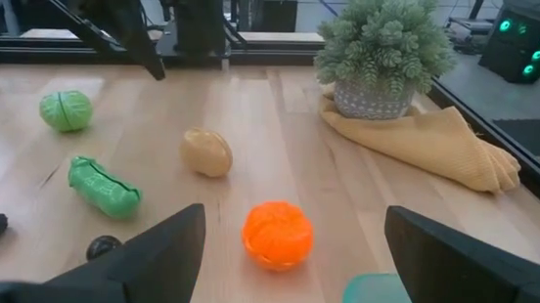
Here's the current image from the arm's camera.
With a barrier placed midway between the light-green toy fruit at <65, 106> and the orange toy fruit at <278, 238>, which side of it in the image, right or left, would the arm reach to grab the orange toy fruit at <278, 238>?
right
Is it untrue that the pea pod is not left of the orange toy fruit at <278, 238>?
yes
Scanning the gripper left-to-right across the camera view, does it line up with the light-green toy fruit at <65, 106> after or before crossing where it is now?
before
